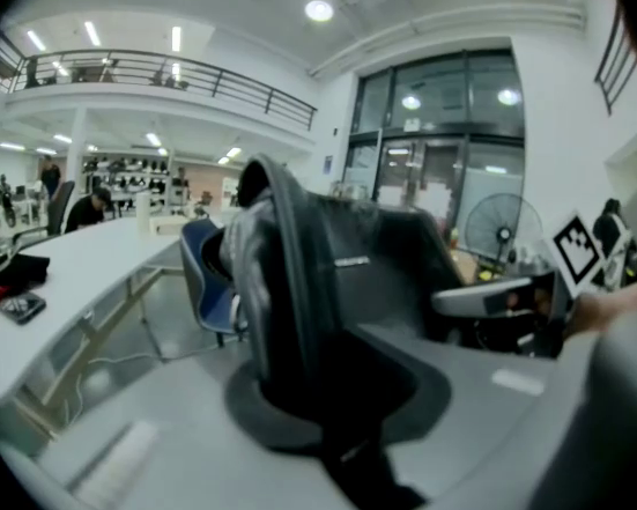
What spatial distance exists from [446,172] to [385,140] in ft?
4.76

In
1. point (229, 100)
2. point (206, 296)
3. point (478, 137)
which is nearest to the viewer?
point (206, 296)

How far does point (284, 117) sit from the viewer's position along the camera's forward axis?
359.7 centimetres

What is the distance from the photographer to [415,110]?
94.53 inches

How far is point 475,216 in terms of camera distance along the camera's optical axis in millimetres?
1913

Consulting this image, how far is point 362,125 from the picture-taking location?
341.3 cm

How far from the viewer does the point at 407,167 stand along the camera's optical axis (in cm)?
266.5

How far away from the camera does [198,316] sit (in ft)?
1.97

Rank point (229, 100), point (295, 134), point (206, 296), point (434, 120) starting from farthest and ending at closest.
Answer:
point (295, 134), point (229, 100), point (434, 120), point (206, 296)

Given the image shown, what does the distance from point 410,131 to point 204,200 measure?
656.3 centimetres

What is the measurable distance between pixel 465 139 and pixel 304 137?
3.57 m

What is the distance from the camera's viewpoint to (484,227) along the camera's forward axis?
5.997ft

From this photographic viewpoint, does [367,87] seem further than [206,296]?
Yes

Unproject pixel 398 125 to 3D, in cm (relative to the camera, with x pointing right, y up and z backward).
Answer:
(157.4, 259.7, -273.4)

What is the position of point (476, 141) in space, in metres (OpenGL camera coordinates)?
(2.402, 1.704, -1.713)

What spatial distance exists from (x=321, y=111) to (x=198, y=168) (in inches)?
230.14

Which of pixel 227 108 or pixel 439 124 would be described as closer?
pixel 439 124

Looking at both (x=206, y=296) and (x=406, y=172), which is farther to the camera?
(x=406, y=172)

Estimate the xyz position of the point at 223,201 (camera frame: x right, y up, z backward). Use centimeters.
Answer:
(-443.2, 239.7, -739.3)

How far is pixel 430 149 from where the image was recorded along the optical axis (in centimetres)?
229.2

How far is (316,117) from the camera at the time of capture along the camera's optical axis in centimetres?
396.9

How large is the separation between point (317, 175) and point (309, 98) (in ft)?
7.59

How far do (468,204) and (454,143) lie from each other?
3.349 ft
